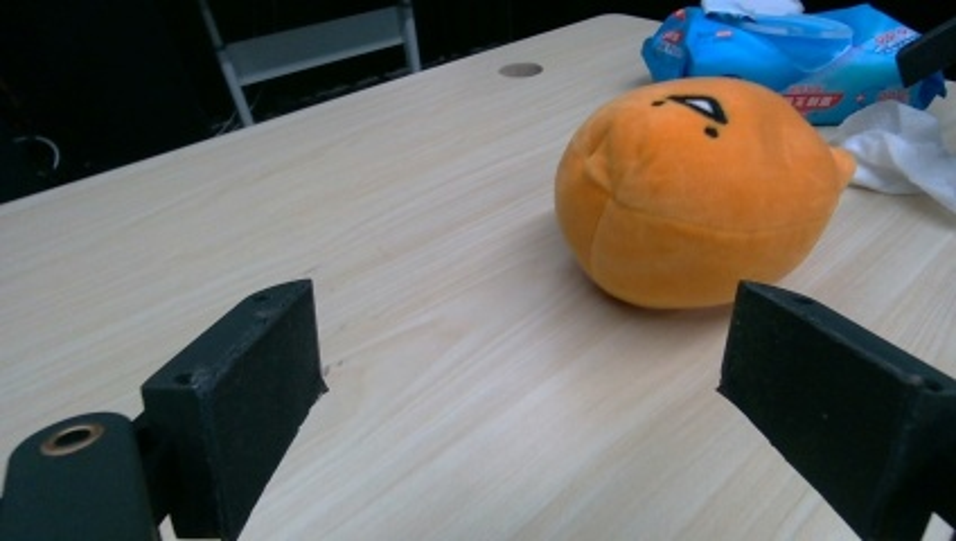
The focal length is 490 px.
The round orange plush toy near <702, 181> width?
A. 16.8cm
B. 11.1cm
B
